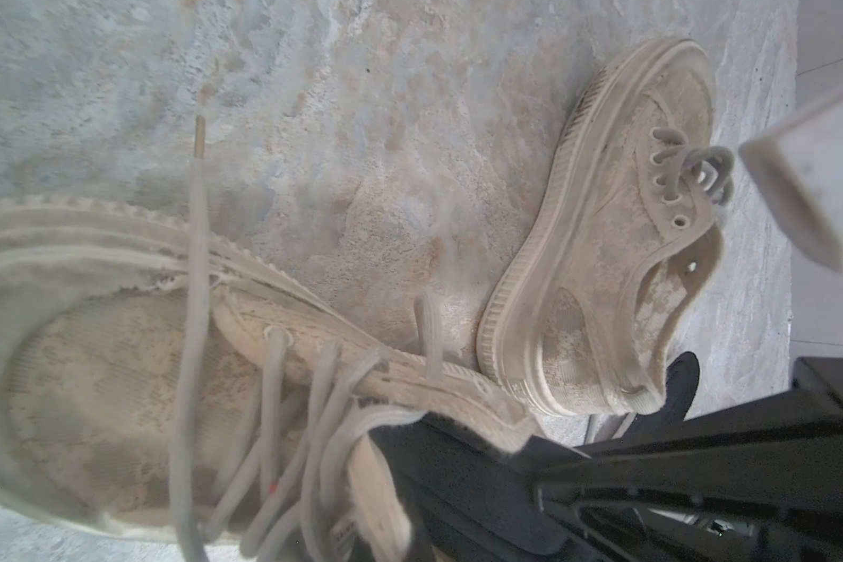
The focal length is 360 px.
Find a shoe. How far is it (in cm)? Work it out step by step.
Pixel: (613, 266)
Edges: (551, 414), (696, 44)
Span in pixels = √((696 − 551)² + (414 − 44)²) = 397 px
Actual span ≈ 22.4 cm
Distance = focal length × actual span / span in pixels = 360 × 22.4 / 397 = 20.3 cm
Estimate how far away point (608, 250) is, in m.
0.205
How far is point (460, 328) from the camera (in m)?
0.215
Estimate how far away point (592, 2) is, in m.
0.246
